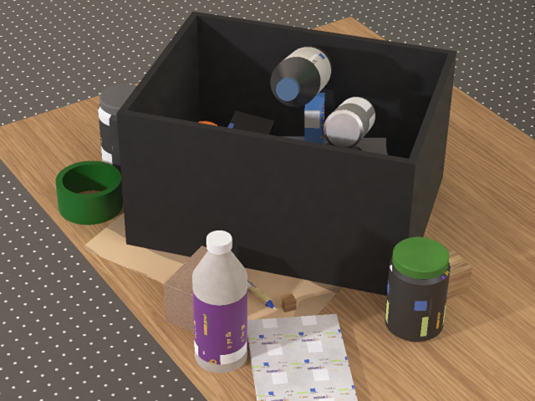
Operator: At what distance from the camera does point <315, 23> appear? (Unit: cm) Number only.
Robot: 402
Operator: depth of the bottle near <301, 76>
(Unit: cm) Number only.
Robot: 170
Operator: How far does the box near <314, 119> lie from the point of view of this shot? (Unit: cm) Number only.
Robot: 180
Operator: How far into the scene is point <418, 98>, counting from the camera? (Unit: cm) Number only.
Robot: 185
